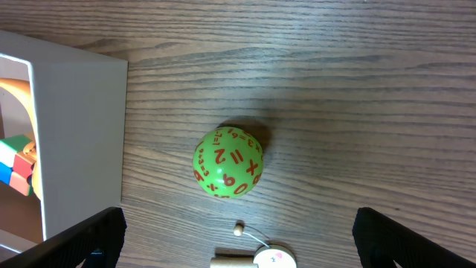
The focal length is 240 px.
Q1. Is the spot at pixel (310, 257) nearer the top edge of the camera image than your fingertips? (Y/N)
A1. N.

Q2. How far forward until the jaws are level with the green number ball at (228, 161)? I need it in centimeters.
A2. 9.6 centimeters in the pointing direction.

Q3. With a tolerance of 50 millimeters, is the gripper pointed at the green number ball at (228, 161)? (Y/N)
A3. Y

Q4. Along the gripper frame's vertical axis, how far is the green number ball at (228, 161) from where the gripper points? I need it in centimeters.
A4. It's 3.0 centimeters down in the gripper's frame.

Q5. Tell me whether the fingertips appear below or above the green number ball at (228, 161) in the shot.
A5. The fingertips appear below the green number ball at (228, 161) in the shot.

